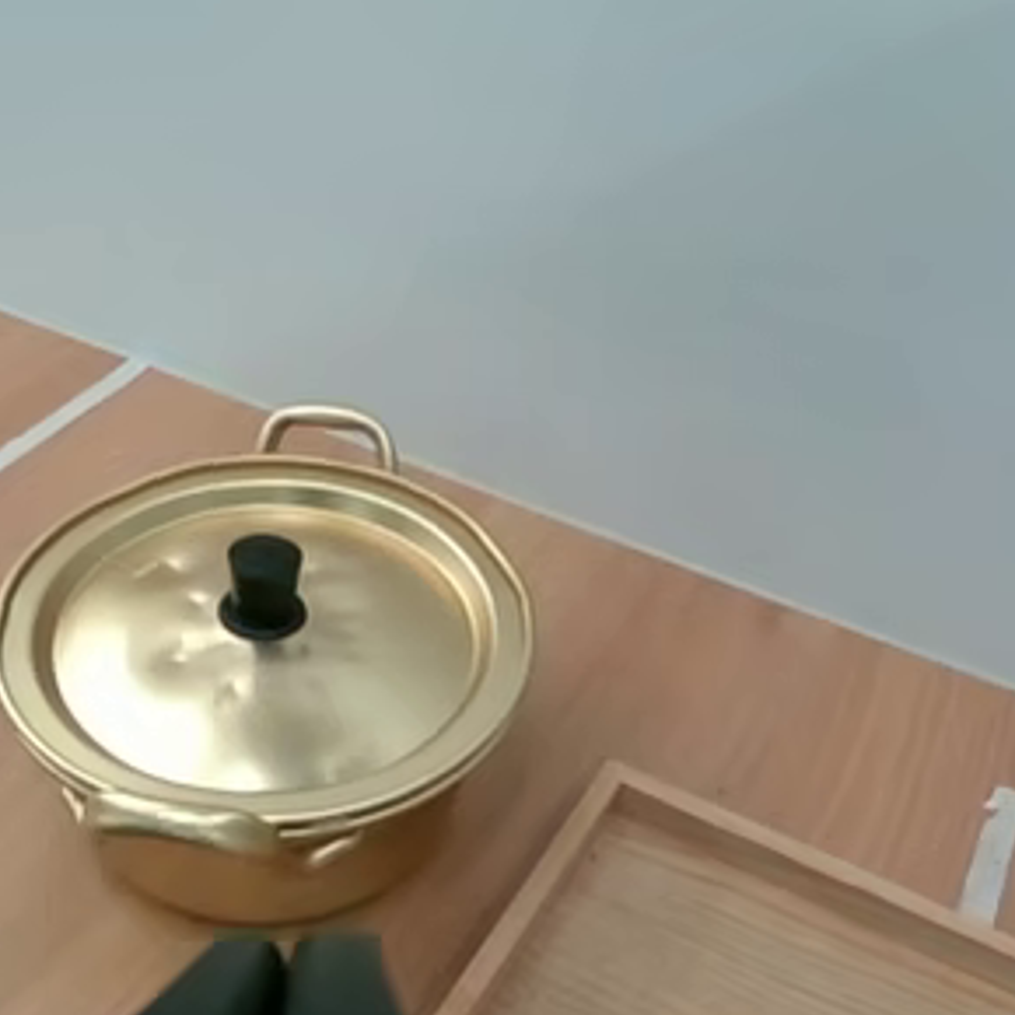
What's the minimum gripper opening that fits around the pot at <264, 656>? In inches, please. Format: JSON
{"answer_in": 6.6}

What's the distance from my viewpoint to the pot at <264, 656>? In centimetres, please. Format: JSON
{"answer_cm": 41.4}

